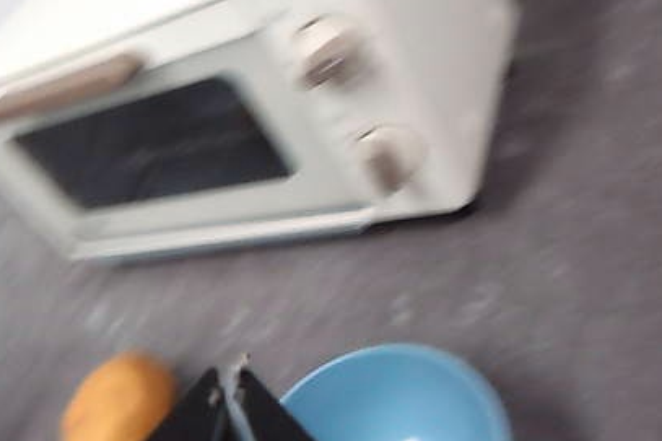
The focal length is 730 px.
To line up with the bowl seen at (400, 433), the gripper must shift right.
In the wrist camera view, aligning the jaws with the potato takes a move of 0.066 meters left and 0.181 meters down.
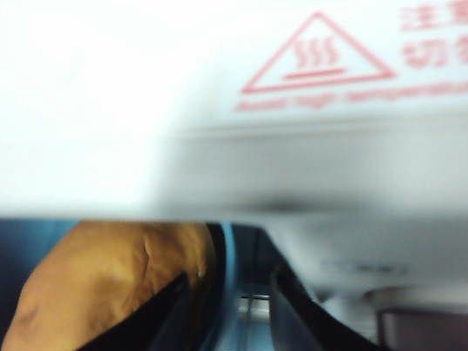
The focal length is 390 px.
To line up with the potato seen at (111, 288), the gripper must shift left.
